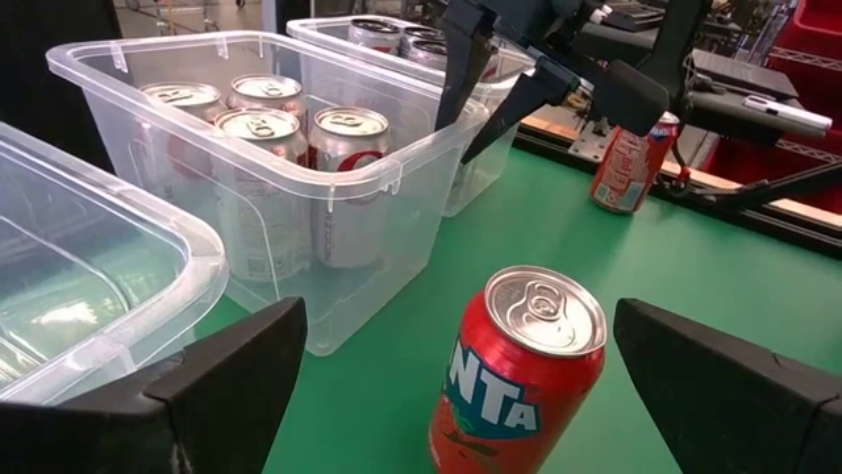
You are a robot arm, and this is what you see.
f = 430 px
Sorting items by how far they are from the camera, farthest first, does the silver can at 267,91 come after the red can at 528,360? no
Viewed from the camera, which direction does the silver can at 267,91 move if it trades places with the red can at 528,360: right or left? right
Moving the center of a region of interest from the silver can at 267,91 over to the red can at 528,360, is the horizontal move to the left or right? right
